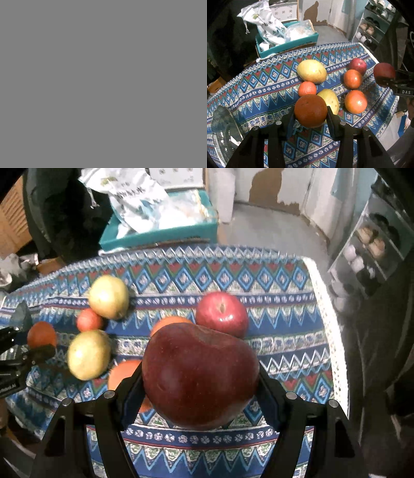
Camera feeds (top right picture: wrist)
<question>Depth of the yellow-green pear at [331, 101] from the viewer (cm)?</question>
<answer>15.1 cm</answer>
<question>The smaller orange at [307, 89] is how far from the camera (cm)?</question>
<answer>18.1 cm</answer>
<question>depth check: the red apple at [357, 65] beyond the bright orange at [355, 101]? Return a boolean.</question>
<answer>true</answer>
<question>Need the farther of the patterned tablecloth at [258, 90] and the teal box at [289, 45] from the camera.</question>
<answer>the teal box</answer>
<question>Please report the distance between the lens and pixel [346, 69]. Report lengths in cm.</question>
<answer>28.2 cm</answer>
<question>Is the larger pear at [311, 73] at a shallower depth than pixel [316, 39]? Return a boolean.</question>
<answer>true</answer>
